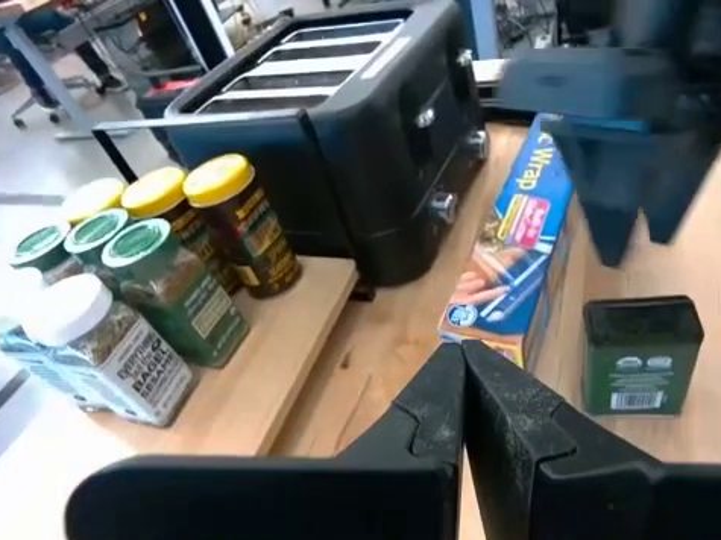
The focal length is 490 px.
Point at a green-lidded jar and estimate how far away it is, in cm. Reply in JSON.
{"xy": [169, 285], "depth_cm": 30.9}
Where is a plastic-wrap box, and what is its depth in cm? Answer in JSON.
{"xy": [506, 298], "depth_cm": 32.8}
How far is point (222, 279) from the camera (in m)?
0.396
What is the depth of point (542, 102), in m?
0.170
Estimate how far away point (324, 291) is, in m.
0.393
